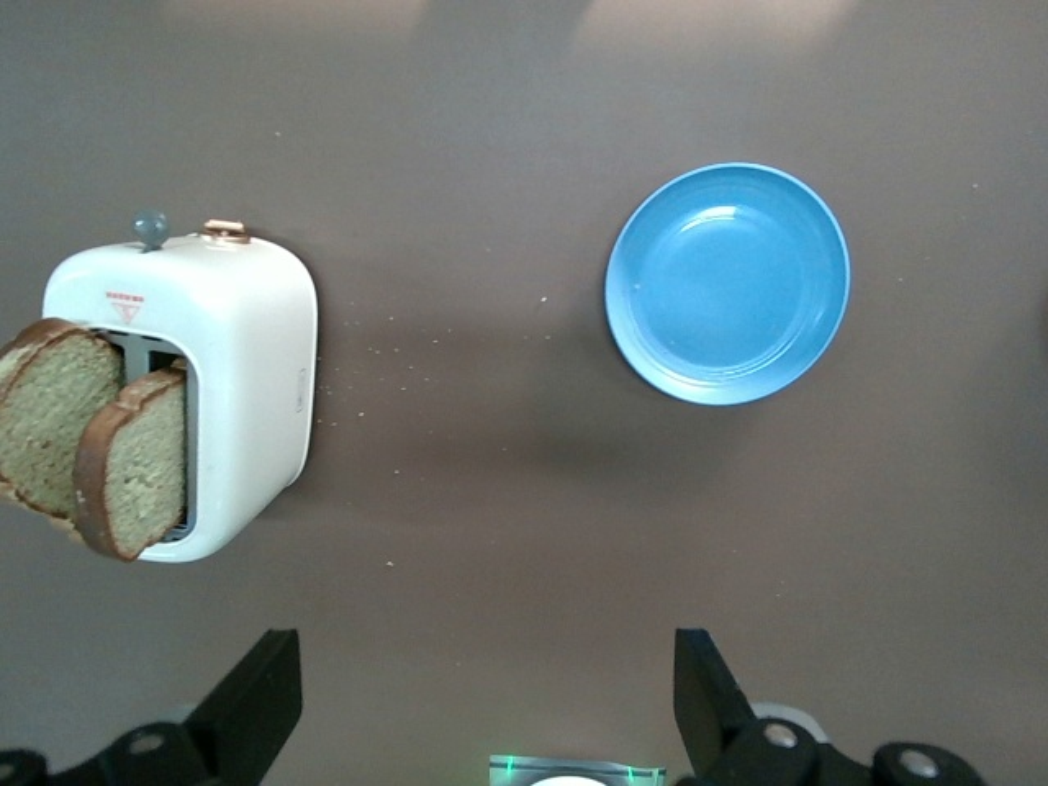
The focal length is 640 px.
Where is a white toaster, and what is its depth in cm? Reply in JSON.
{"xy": [220, 298], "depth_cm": 40.6}
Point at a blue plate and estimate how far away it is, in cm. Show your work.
Pixel: (726, 287)
Edge pixels: (606, 284), (849, 284)
Apparent size = 849 - 606 = 243 px
True size ≈ 19.7 cm
Distance = focal length · true size / apparent size = 640 · 19.7 / 243 = 51.9 cm
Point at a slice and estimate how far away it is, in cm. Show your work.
Pixel: (128, 475)
Edge pixels: (130, 385), (130, 560)
Apparent size = 560 - 385 = 175 px
True size ≈ 10.9 cm
Distance = focal length · true size / apparent size = 640 · 10.9 / 175 = 39.9 cm
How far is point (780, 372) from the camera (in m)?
0.544
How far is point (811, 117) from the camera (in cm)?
50.5
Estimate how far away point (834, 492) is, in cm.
59.6
